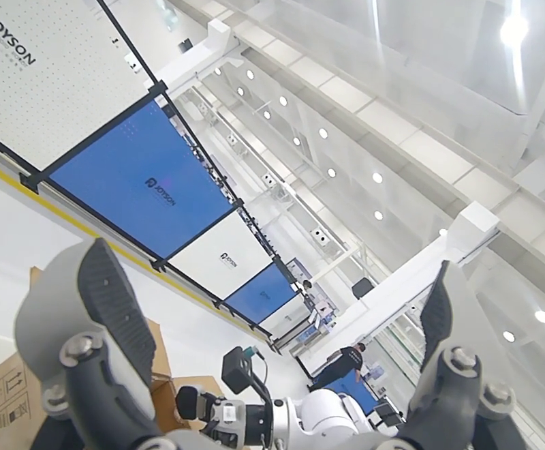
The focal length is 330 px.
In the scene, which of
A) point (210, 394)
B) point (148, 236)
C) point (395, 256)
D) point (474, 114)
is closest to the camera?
point (210, 394)

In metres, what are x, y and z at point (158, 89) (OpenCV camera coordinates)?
(-0.814, -0.966, 2.366)

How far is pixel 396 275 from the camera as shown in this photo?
26.277ft

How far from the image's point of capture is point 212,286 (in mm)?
4283

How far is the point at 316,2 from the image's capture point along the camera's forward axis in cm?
1004.4

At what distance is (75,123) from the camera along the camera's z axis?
87.31 inches

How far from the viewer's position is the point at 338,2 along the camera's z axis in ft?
31.05

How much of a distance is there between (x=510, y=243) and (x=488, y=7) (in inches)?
203.13

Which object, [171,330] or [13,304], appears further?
[171,330]

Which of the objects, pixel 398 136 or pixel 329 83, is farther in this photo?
pixel 329 83

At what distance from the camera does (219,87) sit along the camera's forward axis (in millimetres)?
12850

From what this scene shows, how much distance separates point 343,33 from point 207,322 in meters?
9.57

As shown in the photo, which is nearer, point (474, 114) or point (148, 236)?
point (148, 236)

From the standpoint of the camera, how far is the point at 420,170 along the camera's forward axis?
910.0 cm

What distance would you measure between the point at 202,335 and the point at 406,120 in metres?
8.41

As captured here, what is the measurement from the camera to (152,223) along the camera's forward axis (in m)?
3.13

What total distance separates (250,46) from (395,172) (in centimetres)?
723.0

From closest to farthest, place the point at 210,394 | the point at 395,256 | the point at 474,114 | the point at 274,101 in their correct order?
the point at 210,394
the point at 474,114
the point at 395,256
the point at 274,101

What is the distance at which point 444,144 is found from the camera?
8535 mm

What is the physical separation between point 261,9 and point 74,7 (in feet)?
39.05

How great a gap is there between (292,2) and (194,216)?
10.19 meters

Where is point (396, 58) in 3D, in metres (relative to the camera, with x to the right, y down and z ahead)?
(3.360, -4.512, 8.914)

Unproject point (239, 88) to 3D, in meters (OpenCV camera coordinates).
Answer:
(-1.247, -5.175, 12.668)
